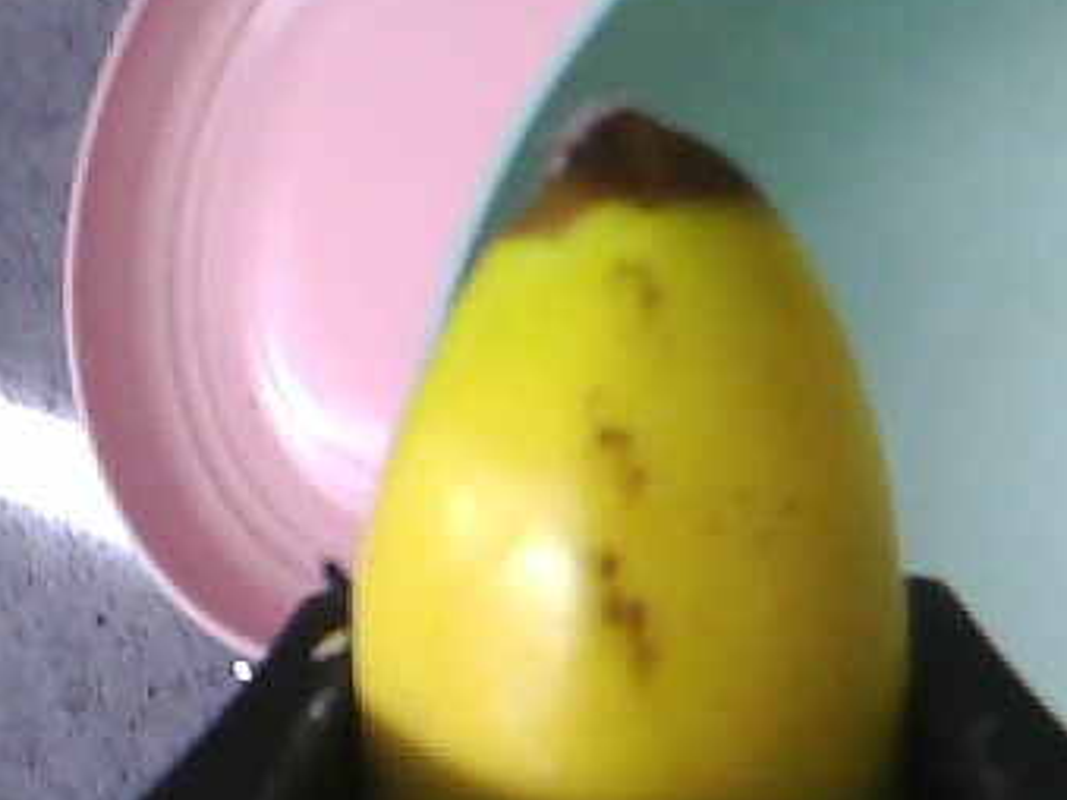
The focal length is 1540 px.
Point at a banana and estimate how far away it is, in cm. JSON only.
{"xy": [634, 656], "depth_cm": 8.7}
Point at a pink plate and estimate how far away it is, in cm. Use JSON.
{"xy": [347, 17], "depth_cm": 37.7}
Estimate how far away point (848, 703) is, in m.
0.090
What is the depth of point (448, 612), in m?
0.092
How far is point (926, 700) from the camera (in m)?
0.092
